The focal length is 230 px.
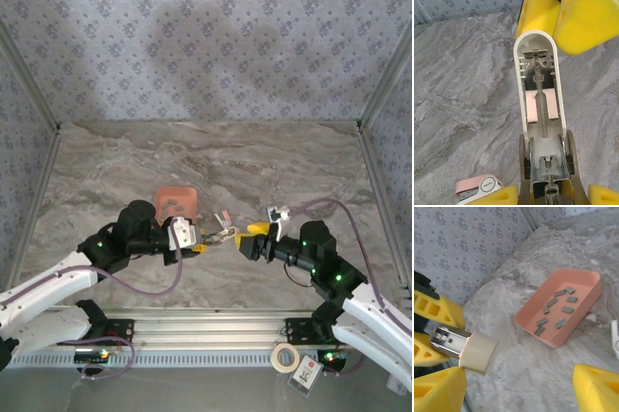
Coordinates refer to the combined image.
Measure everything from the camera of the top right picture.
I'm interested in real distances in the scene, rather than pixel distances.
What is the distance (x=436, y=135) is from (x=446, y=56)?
0.808ft

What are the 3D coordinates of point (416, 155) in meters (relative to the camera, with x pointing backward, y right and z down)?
(-0.422, -0.173, 0.093)

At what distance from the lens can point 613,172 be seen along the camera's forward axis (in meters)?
0.280

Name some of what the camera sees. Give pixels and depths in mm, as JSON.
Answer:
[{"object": "stapler", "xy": [540, 91], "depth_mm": 116}]

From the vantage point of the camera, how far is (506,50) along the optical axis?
1.778ft

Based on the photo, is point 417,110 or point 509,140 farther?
point 417,110

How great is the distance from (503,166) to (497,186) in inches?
1.85

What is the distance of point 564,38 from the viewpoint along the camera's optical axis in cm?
11.5

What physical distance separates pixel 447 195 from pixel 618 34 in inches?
13.02

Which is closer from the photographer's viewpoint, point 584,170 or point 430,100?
point 584,170

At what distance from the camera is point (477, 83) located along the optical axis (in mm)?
498

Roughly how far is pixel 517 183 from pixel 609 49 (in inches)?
11.89

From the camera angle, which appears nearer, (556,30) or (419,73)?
(556,30)

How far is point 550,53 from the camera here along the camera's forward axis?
0.114m

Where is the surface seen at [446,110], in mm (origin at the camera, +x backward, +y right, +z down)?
(-474, -136, 16)

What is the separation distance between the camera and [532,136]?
114 mm

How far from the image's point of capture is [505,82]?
0.469m

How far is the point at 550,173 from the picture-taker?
0.087 metres
